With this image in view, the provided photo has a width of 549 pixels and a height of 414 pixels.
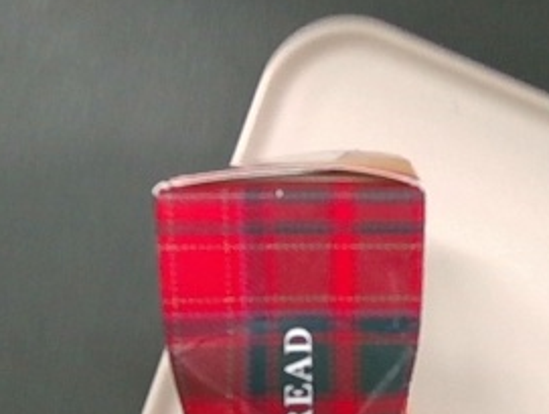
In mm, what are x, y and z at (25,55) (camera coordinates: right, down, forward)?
(-87, -52, 297)

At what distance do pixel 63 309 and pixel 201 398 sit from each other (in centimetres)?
19.1

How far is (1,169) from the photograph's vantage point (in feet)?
0.98

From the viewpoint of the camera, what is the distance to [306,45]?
0.29 m

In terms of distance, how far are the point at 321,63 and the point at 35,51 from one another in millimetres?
101

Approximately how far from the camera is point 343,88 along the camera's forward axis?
29.5cm

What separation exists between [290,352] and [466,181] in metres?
0.19

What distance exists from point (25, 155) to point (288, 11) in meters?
0.11

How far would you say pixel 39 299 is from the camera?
0.30 meters

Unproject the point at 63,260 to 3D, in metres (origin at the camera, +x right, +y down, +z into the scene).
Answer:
(-0.077, 0.020, 0.297)

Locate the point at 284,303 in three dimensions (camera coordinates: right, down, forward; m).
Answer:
(0.002, 0.015, 0.118)

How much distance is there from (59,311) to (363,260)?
0.668ft

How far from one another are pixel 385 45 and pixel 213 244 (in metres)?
0.19

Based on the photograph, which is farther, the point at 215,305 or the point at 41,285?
the point at 41,285

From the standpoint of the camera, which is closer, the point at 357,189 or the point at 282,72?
the point at 357,189

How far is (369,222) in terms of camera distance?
0.389 feet

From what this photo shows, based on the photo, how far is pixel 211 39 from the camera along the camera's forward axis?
29.7cm

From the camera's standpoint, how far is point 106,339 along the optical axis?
297mm

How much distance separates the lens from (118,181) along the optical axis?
297 mm

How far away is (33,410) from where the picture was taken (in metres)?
0.30
